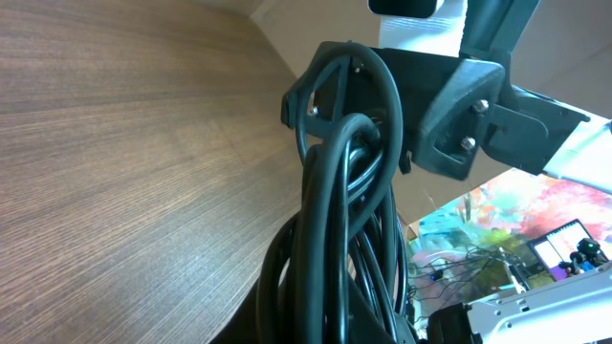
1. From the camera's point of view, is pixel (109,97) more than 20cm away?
Yes.
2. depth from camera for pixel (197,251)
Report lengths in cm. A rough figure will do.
About 35cm.
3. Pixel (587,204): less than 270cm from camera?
Yes.
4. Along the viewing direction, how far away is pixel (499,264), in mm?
About 2168mm.
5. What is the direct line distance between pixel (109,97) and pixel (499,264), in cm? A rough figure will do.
About 251cm.
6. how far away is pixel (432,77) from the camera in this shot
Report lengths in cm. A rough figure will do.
About 15cm.
